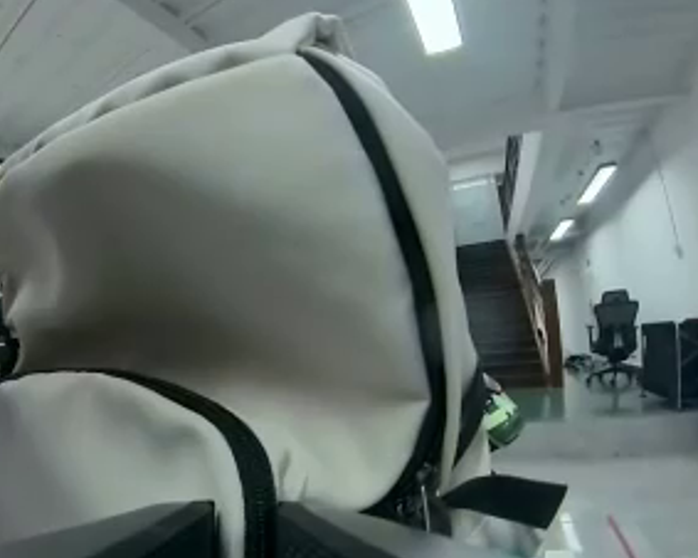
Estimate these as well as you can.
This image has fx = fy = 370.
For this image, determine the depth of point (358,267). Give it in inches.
It's about 4.3 inches away.
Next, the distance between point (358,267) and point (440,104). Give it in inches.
135.5 inches or so.
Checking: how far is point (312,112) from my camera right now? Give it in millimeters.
The depth is 99 millimeters.
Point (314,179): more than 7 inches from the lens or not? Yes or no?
No
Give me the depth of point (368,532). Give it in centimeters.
I'd say 7.7 centimeters.
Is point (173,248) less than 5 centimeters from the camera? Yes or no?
No
